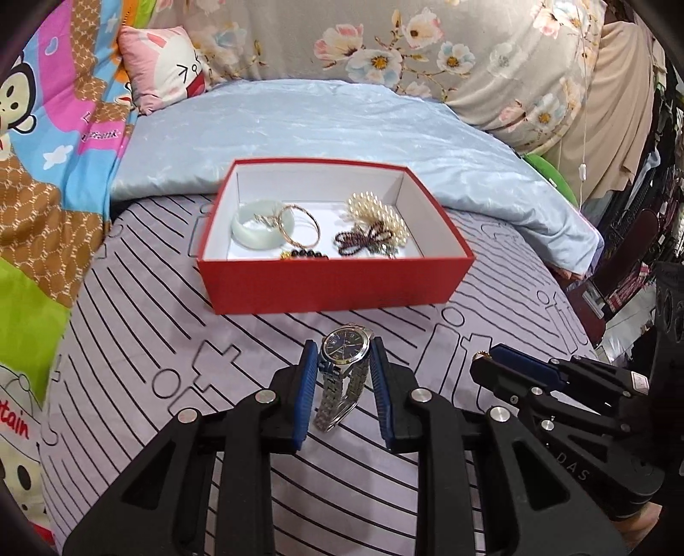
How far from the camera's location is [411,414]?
72 millimetres

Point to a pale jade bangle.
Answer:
[259,225]

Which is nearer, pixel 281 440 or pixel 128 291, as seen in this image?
pixel 281 440

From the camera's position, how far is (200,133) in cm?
39.1

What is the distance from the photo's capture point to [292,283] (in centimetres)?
19.3

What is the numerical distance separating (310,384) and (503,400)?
109 mm

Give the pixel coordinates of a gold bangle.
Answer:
(299, 225)

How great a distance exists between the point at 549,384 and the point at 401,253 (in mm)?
216

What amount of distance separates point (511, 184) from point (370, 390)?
594mm

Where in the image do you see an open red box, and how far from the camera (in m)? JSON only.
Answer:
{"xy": [338, 285], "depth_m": 0.204}

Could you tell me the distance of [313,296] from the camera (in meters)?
0.21

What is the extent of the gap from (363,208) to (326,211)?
49 millimetres

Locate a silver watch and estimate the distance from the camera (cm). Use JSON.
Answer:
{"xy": [344, 345], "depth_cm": 12.0}

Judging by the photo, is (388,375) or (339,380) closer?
(388,375)

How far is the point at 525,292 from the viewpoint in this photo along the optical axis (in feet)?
0.95

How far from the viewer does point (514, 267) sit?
0.32m

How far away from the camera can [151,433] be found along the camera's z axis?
128 mm

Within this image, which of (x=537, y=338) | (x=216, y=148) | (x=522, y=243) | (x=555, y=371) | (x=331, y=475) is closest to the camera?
(x=555, y=371)

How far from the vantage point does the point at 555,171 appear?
0.77 metres

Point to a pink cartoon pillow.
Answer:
[165, 77]

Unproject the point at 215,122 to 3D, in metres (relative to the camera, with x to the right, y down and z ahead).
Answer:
(-0.267, -0.328, 0.439)

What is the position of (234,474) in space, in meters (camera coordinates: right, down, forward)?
(-0.026, 0.047, 0.046)

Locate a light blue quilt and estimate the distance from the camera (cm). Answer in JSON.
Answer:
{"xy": [321, 128], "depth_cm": 47.1}
